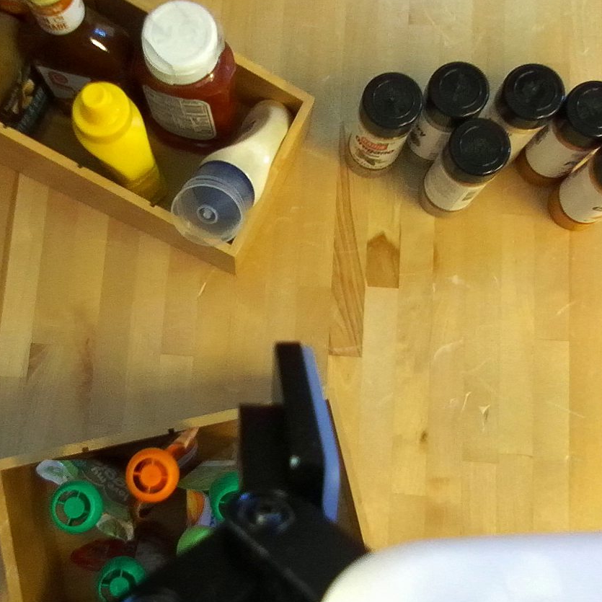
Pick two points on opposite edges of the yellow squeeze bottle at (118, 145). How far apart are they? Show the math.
Physical span ≈ 3.9 cm
Edge pixels: (101, 160), (143, 125)
Span in pixels = √((143 − 101)² + (160 − 125)²) = 55 px
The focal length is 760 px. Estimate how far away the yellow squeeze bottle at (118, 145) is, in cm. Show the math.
Distance = focal length × physical span ÷ span in pixels = 760 × 3.9 ÷ 55 = 53.9 cm
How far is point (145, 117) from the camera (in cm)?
60.5
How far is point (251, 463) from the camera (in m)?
0.124
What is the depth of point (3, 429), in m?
0.639
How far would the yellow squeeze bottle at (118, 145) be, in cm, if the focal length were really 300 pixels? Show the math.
Distance = focal length × physical span ÷ span in pixels = 300 × 3.9 ÷ 55 = 21.3 cm
